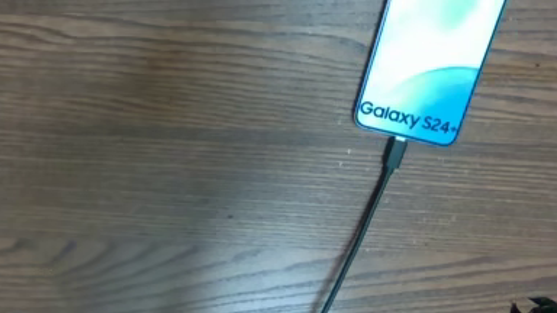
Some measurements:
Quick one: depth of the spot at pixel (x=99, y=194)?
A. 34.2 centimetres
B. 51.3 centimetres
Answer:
A. 34.2 centimetres
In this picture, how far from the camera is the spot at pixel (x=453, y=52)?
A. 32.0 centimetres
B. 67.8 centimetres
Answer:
A. 32.0 centimetres
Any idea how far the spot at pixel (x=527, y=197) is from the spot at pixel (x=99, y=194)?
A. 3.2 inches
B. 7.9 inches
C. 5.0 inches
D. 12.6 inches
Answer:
D. 12.6 inches
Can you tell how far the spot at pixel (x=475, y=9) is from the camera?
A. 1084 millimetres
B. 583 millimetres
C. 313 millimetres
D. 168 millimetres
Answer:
C. 313 millimetres
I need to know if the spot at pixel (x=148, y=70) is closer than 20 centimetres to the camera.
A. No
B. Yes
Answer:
A. No
